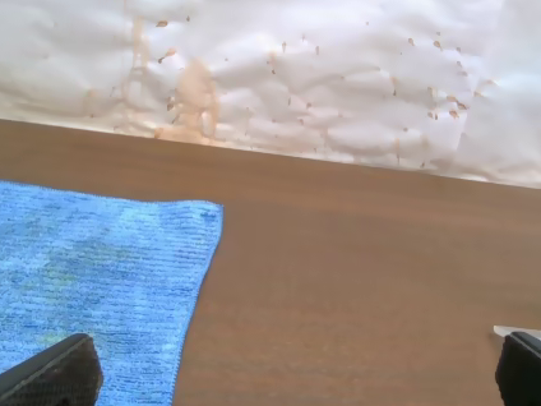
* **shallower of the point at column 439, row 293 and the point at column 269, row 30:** The point at column 439, row 293.
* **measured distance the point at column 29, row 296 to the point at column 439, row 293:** 13.8 inches.
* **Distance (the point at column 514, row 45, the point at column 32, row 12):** 25.2 inches.
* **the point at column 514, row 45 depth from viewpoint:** 21.4 inches.
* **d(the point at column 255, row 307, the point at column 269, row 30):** 14.8 inches.
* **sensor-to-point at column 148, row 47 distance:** 22.3 inches.
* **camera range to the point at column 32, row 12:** 21.6 inches.
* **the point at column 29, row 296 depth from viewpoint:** 12.7 inches.
